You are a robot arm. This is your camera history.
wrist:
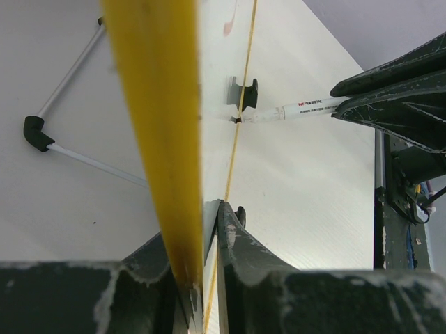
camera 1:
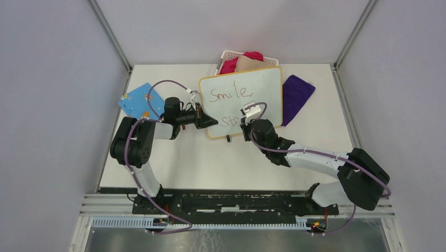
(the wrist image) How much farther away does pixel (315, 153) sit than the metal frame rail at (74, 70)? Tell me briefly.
Close to 6.7 inches.

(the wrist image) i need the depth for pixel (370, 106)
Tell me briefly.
Its depth is about 7.4 inches.

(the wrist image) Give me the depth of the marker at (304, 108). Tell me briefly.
About 7.9 inches from the camera.

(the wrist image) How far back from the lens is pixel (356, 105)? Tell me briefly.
I'd say 7.4 inches.

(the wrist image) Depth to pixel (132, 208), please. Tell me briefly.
About 8.3 inches from the camera.

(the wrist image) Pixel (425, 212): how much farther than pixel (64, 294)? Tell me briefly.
Pixel (425, 212) is farther by 18.9 inches.

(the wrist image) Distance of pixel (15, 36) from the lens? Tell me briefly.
Somewhere near 8.1 inches.

